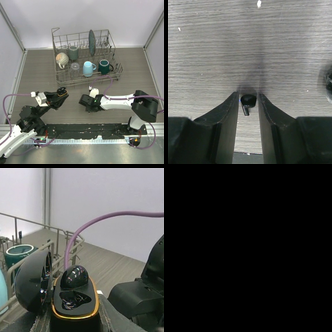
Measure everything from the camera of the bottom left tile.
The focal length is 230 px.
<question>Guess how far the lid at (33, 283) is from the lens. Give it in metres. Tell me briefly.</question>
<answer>In this image, the depth of the lid at (33, 283) is roughly 0.095 metres.</answer>
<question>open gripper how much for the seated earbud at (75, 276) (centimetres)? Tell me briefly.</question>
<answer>To fit around the seated earbud at (75, 276), the fingers should spread 1.6 centimetres.</answer>
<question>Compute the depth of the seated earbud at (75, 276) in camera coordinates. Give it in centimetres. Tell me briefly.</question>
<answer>From the lens, the seated earbud at (75, 276) is about 12.1 centimetres away.</answer>
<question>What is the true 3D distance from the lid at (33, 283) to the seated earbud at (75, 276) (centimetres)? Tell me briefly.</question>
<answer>Straight-line distance, the lid at (33, 283) to the seated earbud at (75, 276): 3.1 centimetres.</answer>
